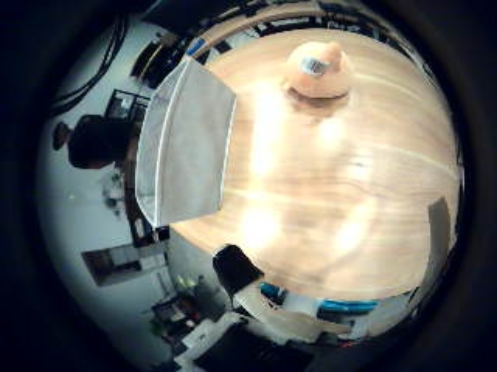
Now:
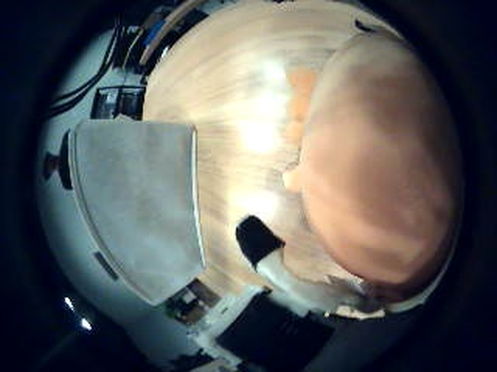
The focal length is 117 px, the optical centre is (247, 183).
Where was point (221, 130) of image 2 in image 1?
[252, 93]
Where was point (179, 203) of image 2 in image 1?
[222, 125]
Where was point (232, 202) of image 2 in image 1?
[257, 119]
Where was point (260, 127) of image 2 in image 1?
[270, 88]
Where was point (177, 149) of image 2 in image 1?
[228, 98]
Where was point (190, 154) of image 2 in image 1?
[232, 105]
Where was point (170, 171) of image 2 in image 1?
[223, 105]
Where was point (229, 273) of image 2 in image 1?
[247, 192]
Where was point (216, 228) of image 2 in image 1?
[243, 144]
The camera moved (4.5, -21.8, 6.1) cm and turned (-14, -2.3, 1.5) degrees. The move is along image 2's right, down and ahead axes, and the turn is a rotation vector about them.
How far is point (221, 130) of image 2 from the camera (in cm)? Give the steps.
Match in image 1: (252, 93)
Lens distortion: too large to triangulate
Depth by eye: about 12.3 cm
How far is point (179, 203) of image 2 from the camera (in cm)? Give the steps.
Match in image 1: (222, 125)
Lens distortion: too large to triangulate
Depth by eye: about 15.1 cm
